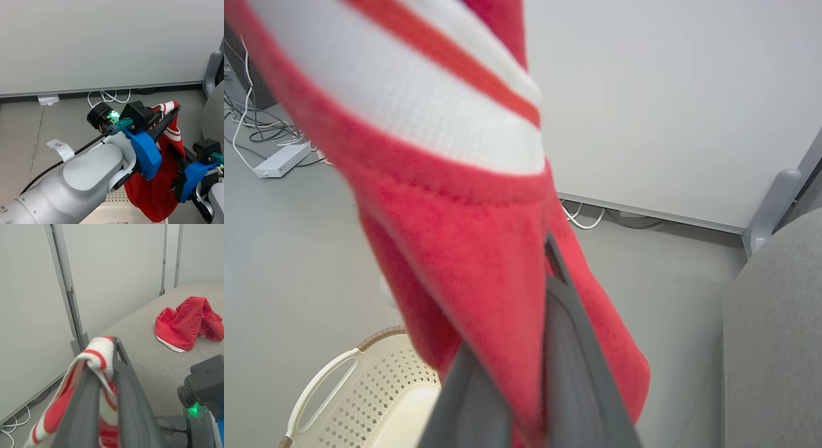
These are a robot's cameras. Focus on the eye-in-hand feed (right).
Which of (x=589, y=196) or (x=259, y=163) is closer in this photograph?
(x=589, y=196)

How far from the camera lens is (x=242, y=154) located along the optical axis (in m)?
1.159

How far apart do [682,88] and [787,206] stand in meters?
0.345

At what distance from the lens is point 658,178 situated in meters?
0.662

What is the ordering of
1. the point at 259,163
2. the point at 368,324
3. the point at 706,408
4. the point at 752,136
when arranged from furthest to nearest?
the point at 259,163 > the point at 368,324 > the point at 752,136 > the point at 706,408

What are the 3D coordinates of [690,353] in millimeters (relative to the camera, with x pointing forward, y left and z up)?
(537, -305, -237)

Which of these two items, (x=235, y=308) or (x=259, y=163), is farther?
(x=259, y=163)

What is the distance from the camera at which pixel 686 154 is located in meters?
0.605

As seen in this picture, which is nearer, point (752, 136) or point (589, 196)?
point (752, 136)

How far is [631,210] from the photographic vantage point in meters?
0.742

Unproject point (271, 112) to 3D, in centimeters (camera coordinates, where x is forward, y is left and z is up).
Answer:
(142.9, 120.0, 53.1)

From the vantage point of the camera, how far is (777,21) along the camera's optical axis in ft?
1.388

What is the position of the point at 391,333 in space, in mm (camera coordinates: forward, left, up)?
(423, 182, -151)

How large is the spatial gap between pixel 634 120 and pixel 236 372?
0.898m

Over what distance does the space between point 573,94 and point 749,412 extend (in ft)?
1.884

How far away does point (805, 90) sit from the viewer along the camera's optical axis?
1.514 ft

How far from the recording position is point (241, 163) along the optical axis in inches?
43.64

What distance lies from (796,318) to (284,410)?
2.425ft

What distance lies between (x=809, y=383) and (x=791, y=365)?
0.029m

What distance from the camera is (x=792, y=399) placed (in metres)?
0.249

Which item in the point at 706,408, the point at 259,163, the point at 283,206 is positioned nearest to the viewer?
the point at 706,408

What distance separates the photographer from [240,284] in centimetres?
70.2

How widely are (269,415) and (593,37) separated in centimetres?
85.6
